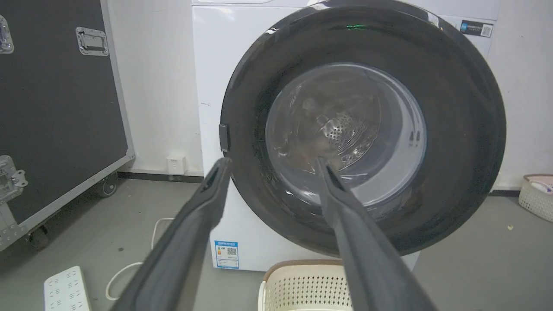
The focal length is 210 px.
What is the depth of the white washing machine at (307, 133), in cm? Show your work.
True size ≈ 57.4 cm
Edge pixels: (201, 135), (505, 130)
Apparent size = sqrt((505 - 201)^2 + (135 - 130)^2) = 304 px
Depth = focal length * true size / apparent size = 210 * 57.4 / 304 = 39.7 cm
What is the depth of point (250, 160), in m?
0.48
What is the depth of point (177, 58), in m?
0.91
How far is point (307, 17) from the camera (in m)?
0.33
